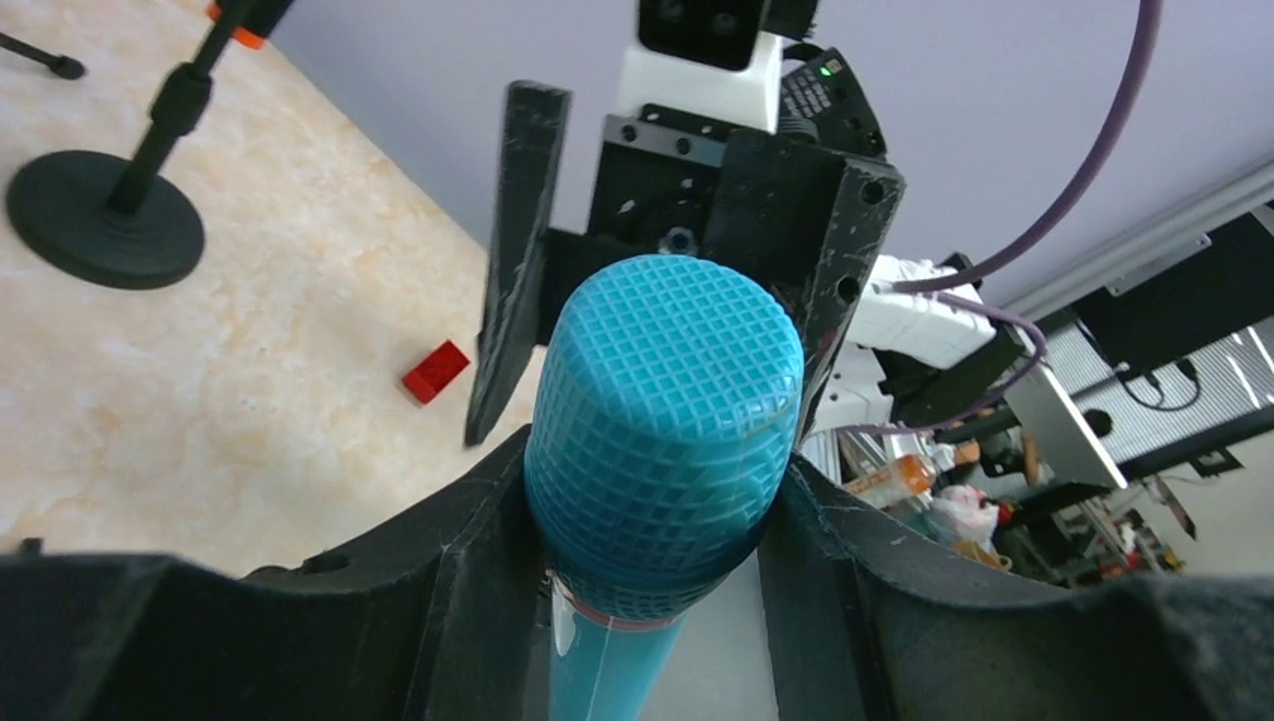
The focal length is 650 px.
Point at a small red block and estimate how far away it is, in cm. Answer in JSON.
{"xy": [443, 364], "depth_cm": 60.1}
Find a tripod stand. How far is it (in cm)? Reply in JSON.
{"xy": [63, 66], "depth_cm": 47.8}
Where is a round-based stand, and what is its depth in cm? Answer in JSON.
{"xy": [129, 251], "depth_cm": 44.2}
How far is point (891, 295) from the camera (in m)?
0.427
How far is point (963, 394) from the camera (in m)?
0.512
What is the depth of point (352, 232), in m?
0.633
